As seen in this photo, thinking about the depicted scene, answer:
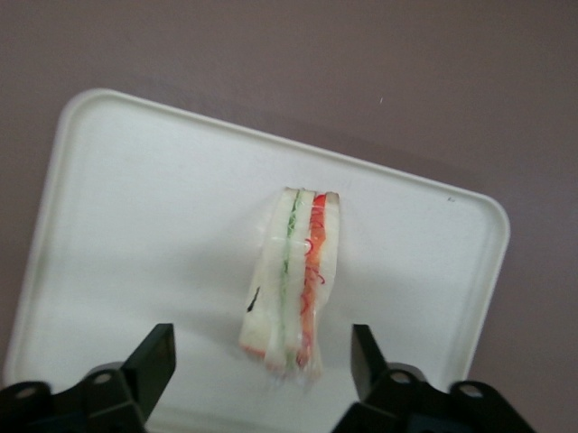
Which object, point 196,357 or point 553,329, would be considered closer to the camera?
point 196,357

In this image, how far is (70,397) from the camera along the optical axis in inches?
4.16

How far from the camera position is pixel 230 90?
288 millimetres

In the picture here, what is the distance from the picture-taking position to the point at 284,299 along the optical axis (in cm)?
26.2

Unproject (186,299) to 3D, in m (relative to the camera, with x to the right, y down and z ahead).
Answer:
(-0.089, 0.067, 0.296)

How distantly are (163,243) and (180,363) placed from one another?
0.106 metres

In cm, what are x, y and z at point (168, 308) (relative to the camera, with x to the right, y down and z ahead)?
(-10.4, 7.4, 29.6)

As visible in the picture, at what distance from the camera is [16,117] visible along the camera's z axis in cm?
27.7

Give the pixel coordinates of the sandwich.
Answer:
[293,282]

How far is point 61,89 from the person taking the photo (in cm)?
27.8

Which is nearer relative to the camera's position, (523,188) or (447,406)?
(447,406)

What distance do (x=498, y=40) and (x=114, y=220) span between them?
36.2 cm

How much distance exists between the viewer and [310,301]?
0.262m

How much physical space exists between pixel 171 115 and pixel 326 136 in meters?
0.129

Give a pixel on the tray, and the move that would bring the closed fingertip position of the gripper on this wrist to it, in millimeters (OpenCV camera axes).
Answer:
(136,234), offset (-116, -41, 125)

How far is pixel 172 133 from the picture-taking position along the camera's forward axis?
0.936 feet

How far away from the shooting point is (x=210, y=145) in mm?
288

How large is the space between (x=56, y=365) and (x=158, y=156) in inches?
7.68

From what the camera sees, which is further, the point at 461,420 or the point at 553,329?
the point at 553,329
